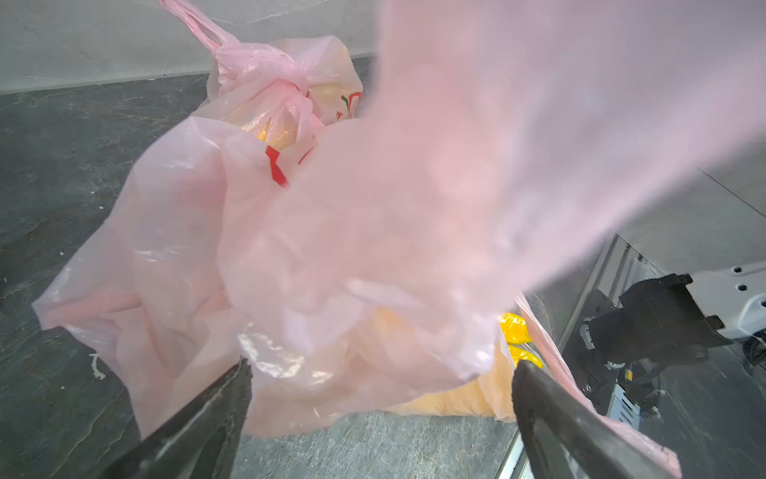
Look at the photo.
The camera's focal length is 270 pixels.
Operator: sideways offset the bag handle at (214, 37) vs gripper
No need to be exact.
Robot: Seen from the wrist camera, the bag handle at (214, 37) is offset from the fingertips by 18 cm left.
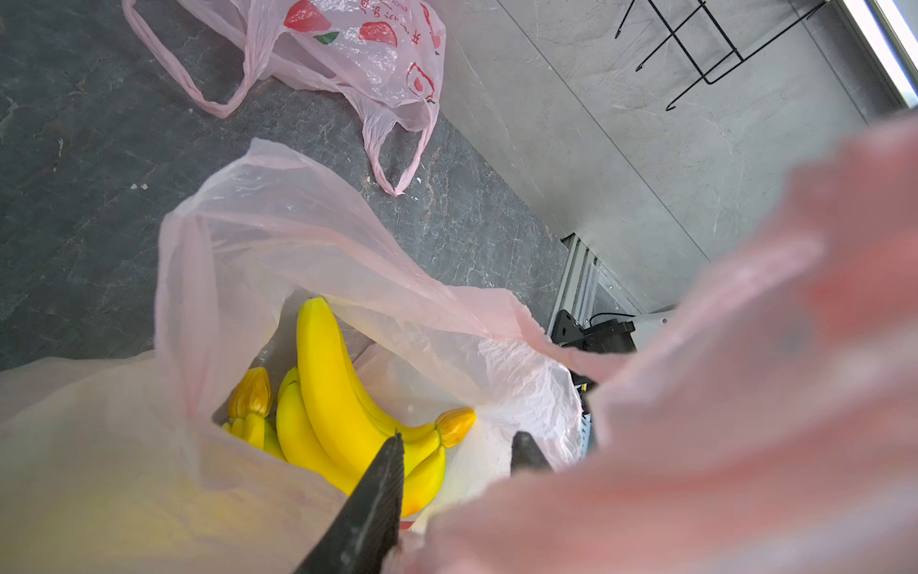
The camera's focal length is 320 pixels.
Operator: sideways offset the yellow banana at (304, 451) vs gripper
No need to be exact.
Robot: Seen from the wrist camera, the yellow banana at (304, 451) is offset from the fingertips by 11 cm left.
